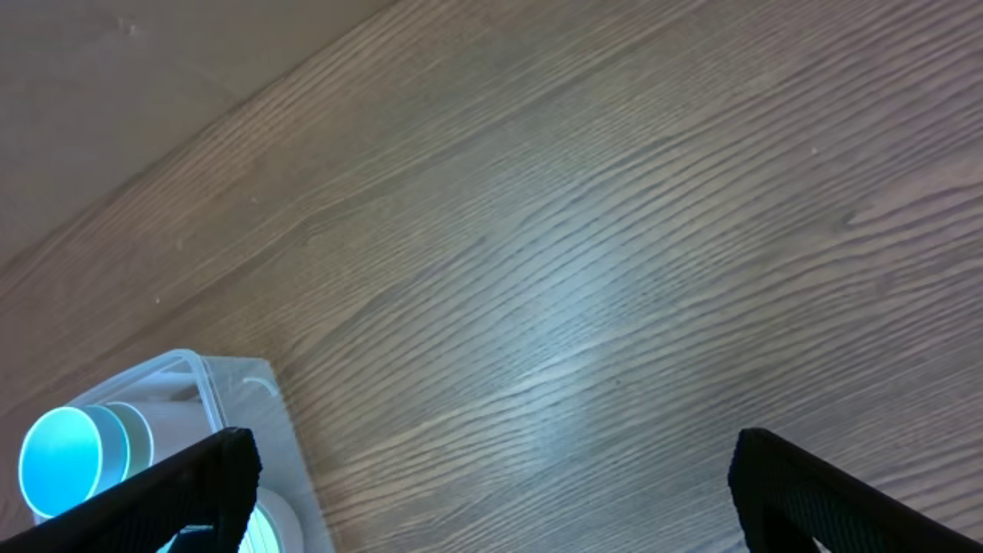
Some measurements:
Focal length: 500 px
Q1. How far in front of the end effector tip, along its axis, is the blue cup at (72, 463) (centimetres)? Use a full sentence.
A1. Projected onto the approach axis, the distance from the fingertips to the blue cup at (72, 463) comes to 20 cm.

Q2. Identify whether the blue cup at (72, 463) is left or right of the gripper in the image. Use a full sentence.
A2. To line up with the blue cup at (72, 463), the gripper must shift left.

